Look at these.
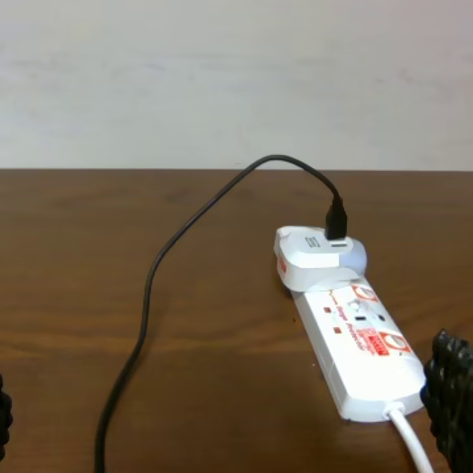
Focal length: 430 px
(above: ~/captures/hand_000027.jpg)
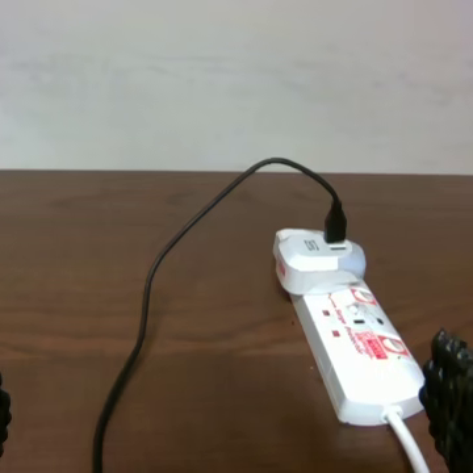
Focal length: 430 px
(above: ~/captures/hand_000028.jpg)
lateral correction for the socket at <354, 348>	right
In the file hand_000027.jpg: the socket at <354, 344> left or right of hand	right
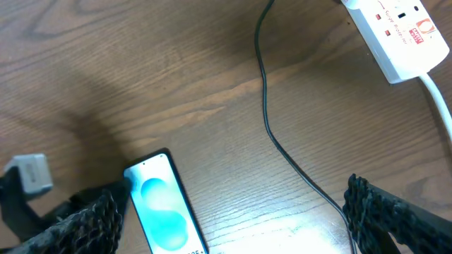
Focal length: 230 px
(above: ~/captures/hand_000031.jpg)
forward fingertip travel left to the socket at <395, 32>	21 centimeters
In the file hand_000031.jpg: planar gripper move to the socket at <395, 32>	right 20 centimeters, up 6 centimeters
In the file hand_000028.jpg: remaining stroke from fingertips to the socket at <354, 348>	16 centimeters
